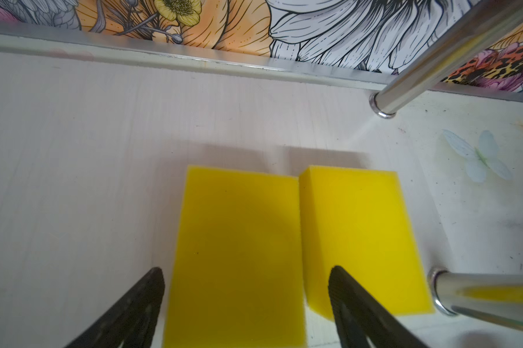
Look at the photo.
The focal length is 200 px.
Query: Robot, how far forward along the gripper's pointing direction is the yellow sponge seen at [356, 229] from your fingertips in millimetres? Roughly is fine. Digits only.
Result: 35
Query: does the tool need to go right to center on the yellow sponge seen at [356, 229]
Result: Yes
Query: Distance of the smooth bright-yellow sponge seen at [236, 293] from the lens in millimetres? Roughly is fine. Digits only.
Result: 99
Query: For the smooth bright-yellow sponge seen at [236, 293], what's the left/right correction for the gripper in millimetres? Roughly is fine. Digits only. Positive means right.
Result: -5
